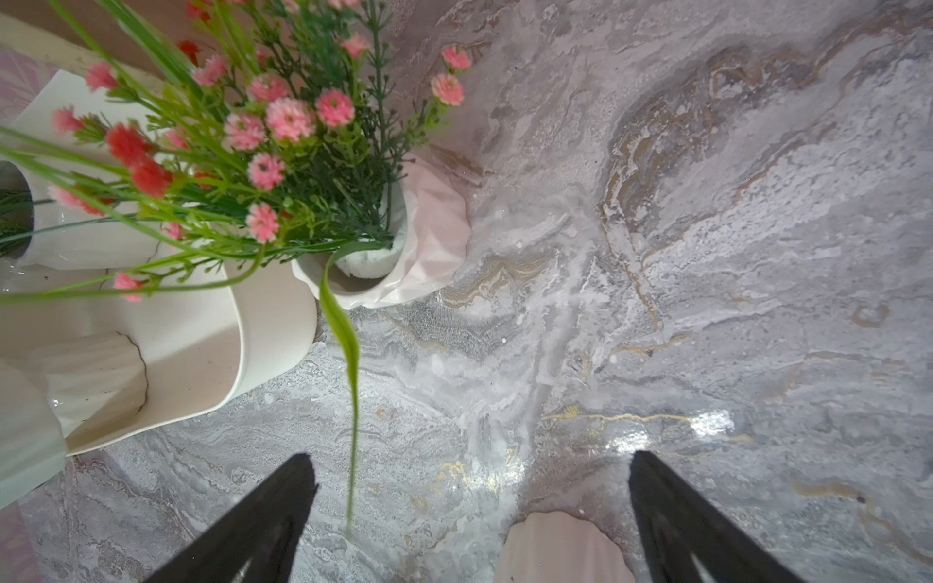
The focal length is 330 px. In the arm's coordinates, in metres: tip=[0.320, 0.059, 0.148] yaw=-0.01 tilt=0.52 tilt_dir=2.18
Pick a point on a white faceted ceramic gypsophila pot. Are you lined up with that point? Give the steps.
White faceted ceramic gypsophila pot: at (432, 225)
Where the gripper would land: (531, 356)
Error right in the picture ≈ -0.046 m
Error up in the picture ≈ 0.077 m
Picture right, in the arm's axes = (cos(yaw), sin(yaw)) = (cos(-0.01), sin(-0.01)) = (1.000, -0.010)
Picture up, in the arm's axes = (-sin(yaw), cos(yaw)) = (0.010, 1.000)
Move = error right * picture right + error up * picture up = -0.046 * (1.000, -0.010) + 0.077 * (0.010, 1.000) = (-0.045, 0.077) m
New position = tip + move = (0.320, 0.059) + (-0.045, 0.077) = (0.275, 0.136) m
Distance to move = sqrt((-0.045)^2 + 0.077^2) = 0.089 m
Lined up (within 0.02 m)? 0.089 >= 0.02, so no
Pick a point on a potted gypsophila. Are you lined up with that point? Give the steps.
Potted gypsophila: at (264, 162)
Where the gripper would land: (531, 356)
Error right in the picture ≈ -0.056 m
Error up in the picture ≈ 0.082 m
Picture right, in the arm's axes = (cos(yaw), sin(yaw)) = (cos(-0.01), sin(-0.01)) = (1.000, -0.010)
Picture up, in the arm's axes = (-sin(yaw), cos(yaw)) = (0.010, 1.000)
Move = error right * picture right + error up * picture up = -0.056 * (1.000, -0.010) + 0.082 * (0.010, 1.000) = (-0.055, 0.083) m
New position = tip + move = (0.320, 0.059) + (-0.055, 0.083) = (0.265, 0.142) m
Distance to move = sqrt((-0.055)^2 + 0.083^2) = 0.100 m
Lined up (within 0.02 m)? 0.100 >= 0.02, so no
